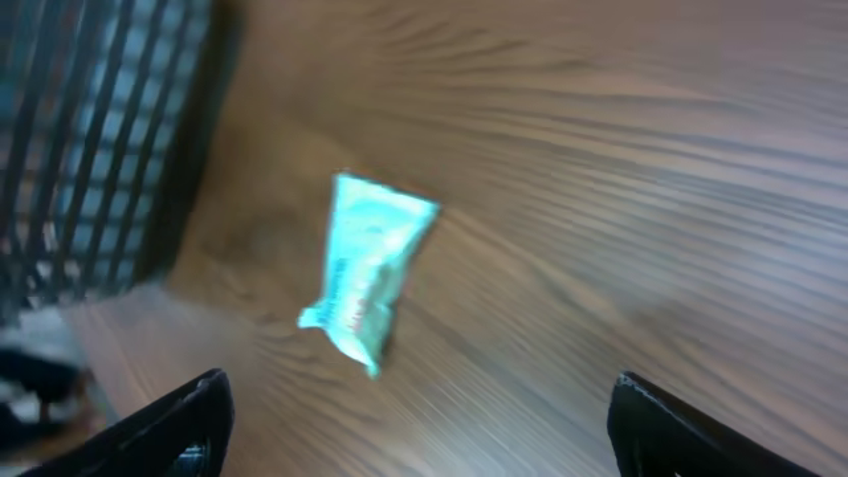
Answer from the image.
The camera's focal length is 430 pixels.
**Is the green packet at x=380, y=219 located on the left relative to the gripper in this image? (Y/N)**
Y

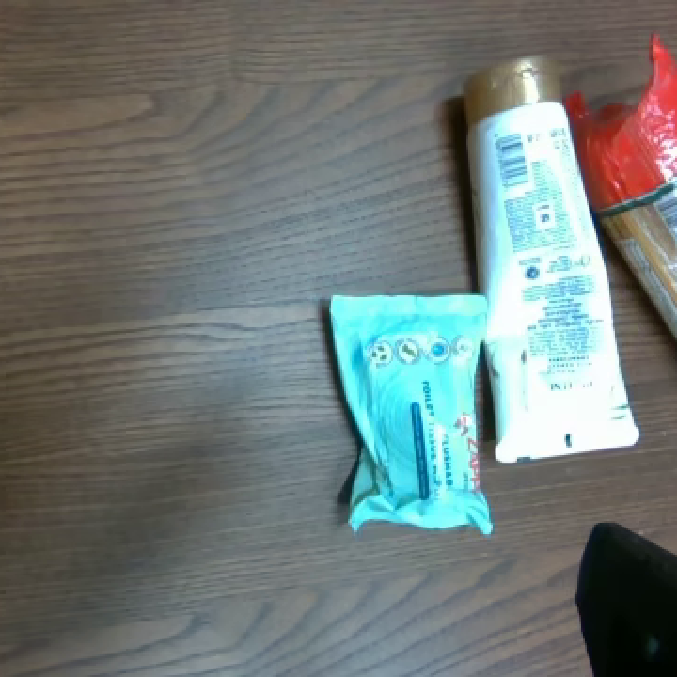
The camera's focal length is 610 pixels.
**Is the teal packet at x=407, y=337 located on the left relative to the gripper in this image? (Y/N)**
N

